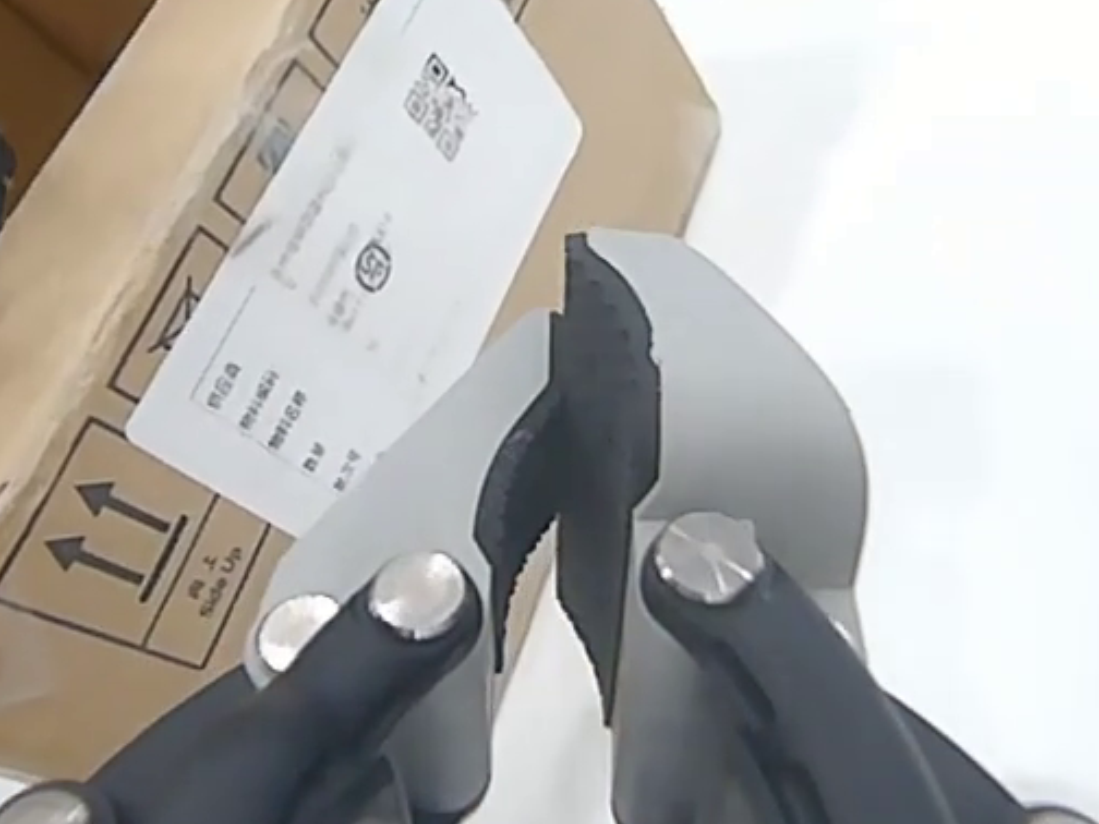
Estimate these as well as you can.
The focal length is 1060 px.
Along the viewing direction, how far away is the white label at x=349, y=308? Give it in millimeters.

219 millimeters

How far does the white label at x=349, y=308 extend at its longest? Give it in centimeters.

12.3 centimeters

